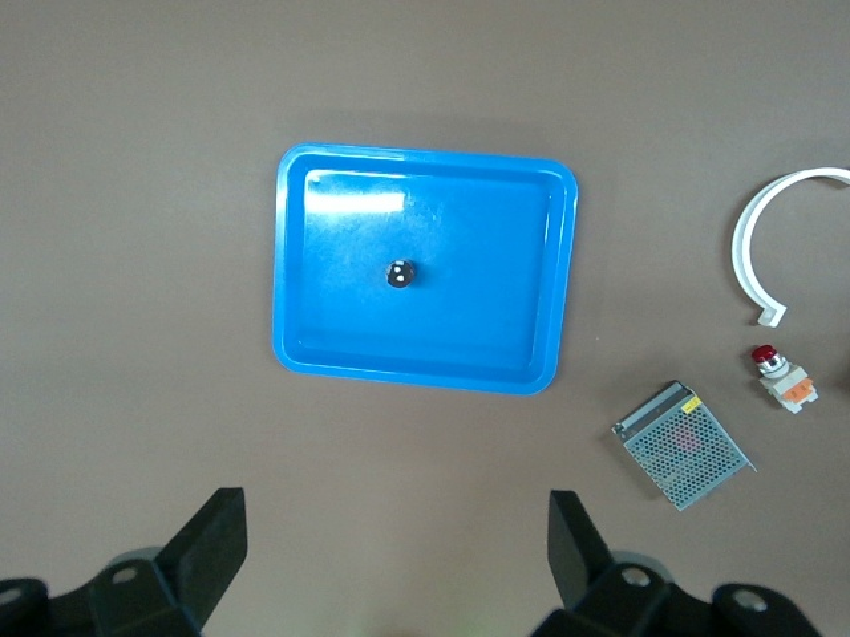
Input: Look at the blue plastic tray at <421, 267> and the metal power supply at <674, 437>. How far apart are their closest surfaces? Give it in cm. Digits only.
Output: 10
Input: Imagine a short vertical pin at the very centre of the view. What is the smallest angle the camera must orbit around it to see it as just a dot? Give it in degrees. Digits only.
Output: 10
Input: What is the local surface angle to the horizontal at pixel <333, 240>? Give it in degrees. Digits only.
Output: 0
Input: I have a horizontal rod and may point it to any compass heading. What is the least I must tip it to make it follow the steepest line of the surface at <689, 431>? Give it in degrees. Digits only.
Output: 4
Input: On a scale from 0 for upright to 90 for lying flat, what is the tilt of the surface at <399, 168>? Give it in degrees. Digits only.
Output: 31
